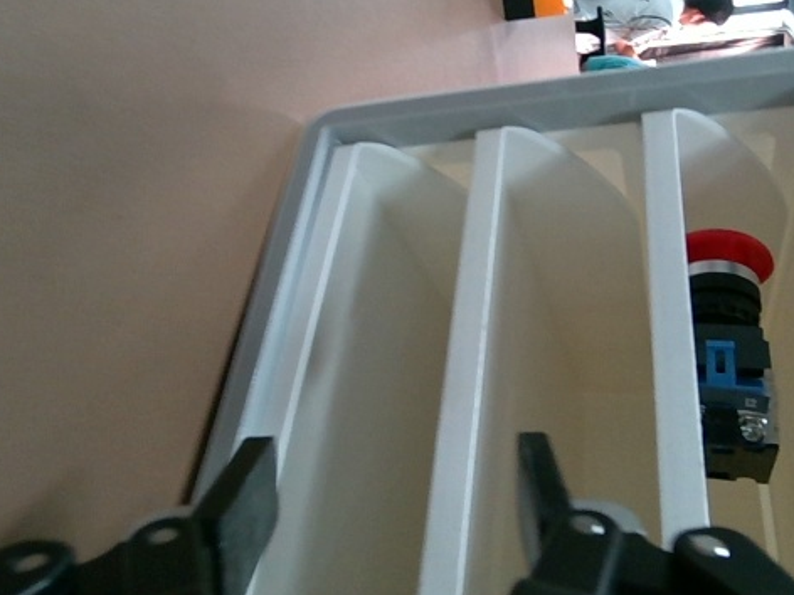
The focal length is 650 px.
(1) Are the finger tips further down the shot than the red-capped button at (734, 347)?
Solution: Yes.
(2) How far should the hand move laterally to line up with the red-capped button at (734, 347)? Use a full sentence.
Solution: In the left-right direction, the red-capped button at (734, 347) is displaced from the claw by 0.101 m right.
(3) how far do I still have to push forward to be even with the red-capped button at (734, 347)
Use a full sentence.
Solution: To be level with the red-capped button at (734, 347), the gripper must still advance 0.038 m.
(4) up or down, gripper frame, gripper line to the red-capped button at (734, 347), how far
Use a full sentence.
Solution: To line the gripper up with the red-capped button at (734, 347) in its own frame, it must move 0.019 m up.
